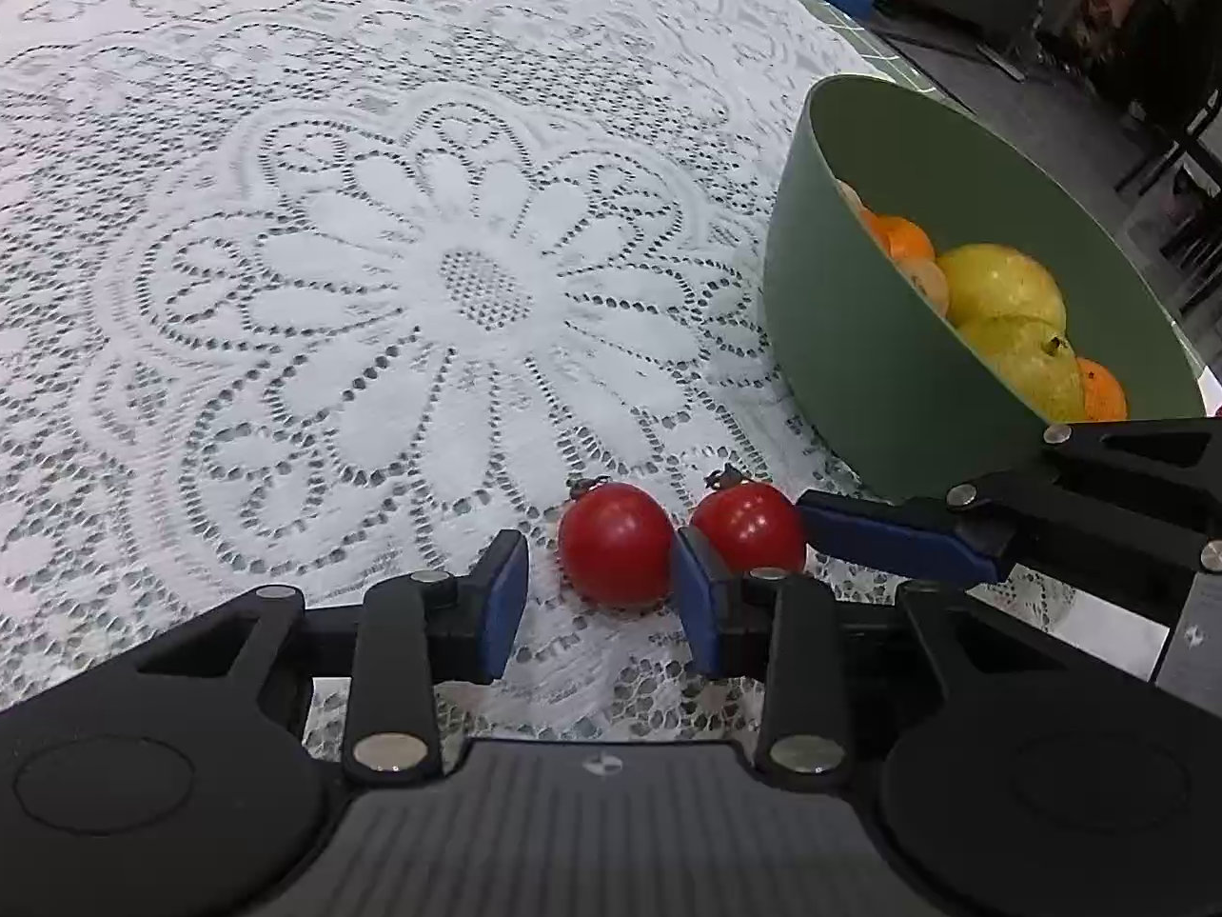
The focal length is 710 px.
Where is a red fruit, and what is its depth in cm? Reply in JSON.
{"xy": [616, 533], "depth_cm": 16.2}
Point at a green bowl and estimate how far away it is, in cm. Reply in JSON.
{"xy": [880, 374], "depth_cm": 18.5}
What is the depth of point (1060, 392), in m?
0.20
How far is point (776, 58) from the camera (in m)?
0.46
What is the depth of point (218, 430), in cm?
17.1
